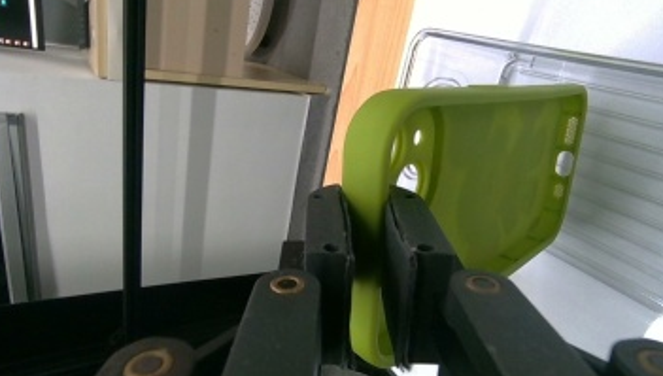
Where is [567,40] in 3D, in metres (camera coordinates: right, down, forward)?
(0.120, -0.075, 0.212)

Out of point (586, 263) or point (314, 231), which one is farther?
point (586, 263)

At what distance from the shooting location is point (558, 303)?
0.718 ft

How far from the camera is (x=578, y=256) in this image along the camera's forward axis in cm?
21.1

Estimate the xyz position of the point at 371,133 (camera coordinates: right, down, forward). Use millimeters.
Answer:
(8, -11, 86)

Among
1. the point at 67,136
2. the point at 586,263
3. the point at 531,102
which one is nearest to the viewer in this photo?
the point at 531,102

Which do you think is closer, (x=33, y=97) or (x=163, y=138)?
(x=33, y=97)

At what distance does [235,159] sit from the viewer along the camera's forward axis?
1378 mm

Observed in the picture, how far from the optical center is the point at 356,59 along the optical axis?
38.2cm

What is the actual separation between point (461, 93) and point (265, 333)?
0.237ft

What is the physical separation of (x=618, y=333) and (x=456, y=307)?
0.186 metres

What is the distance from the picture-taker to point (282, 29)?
1.735 m

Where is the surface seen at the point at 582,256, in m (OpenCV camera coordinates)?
(0.127, 0.035, 0.209)

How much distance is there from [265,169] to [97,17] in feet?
2.197

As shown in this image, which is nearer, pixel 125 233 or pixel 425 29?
pixel 425 29

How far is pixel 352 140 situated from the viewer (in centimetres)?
8.9

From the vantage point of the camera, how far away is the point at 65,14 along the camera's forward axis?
1599 mm

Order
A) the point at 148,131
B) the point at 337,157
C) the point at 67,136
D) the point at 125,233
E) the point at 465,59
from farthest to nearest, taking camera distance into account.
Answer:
the point at 148,131 > the point at 67,136 > the point at 125,233 > the point at 337,157 > the point at 465,59

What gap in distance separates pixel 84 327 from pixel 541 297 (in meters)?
1.187

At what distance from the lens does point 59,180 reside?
3.681 feet

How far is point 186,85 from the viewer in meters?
1.218

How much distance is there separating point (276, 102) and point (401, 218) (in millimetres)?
1348

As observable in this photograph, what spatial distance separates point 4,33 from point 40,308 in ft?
2.926
